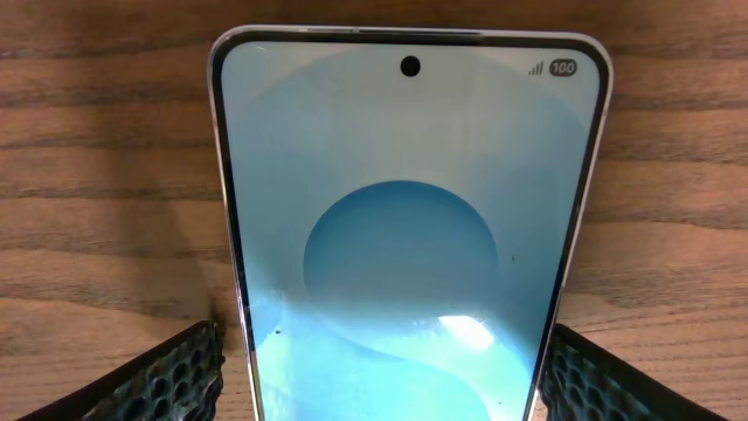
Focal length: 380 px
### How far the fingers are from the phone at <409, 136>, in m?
Around 0.054 m

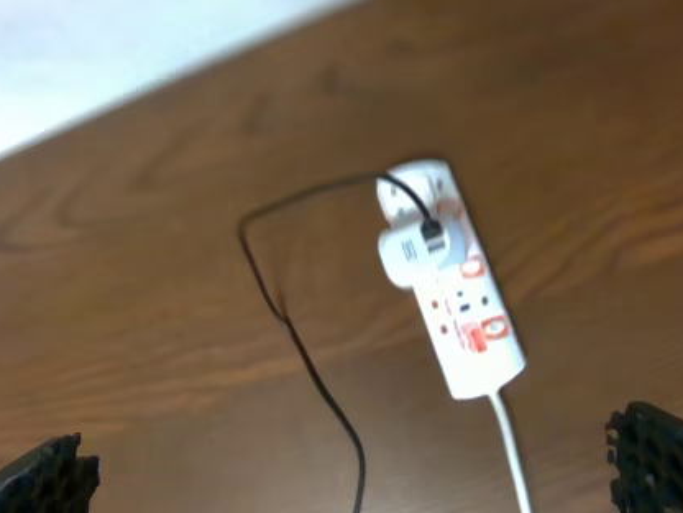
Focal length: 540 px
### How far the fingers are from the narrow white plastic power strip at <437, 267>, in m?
Around 0.349 m

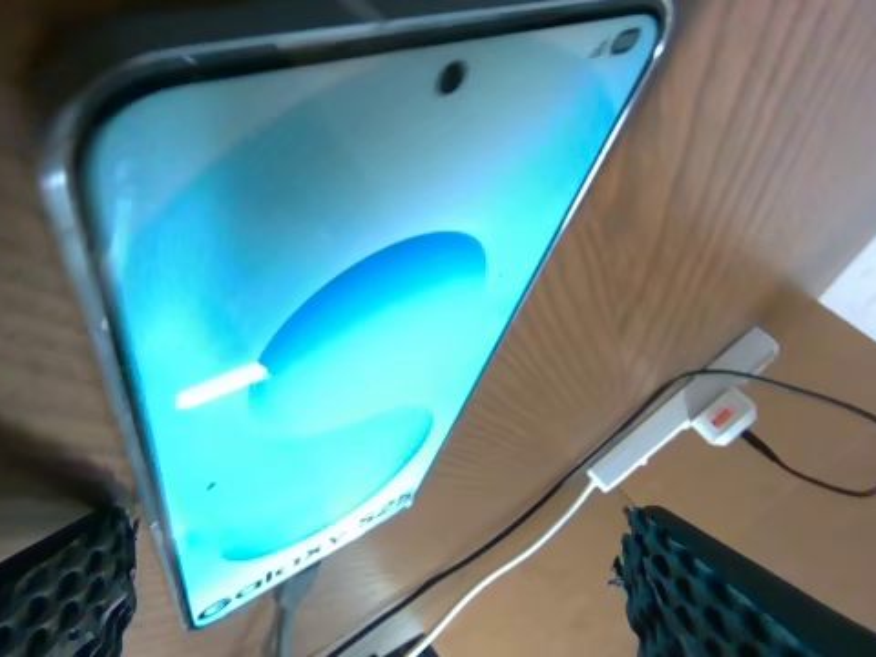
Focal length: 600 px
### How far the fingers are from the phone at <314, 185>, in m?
Around 0.061 m

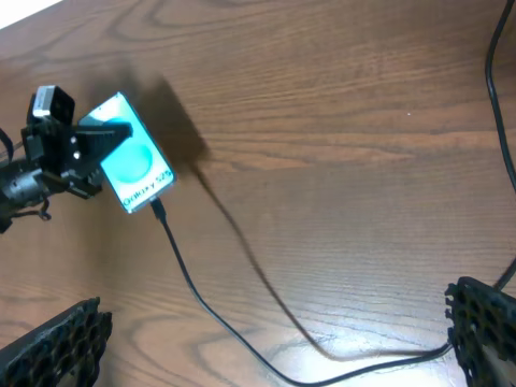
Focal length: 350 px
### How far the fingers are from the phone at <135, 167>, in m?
Around 0.346 m

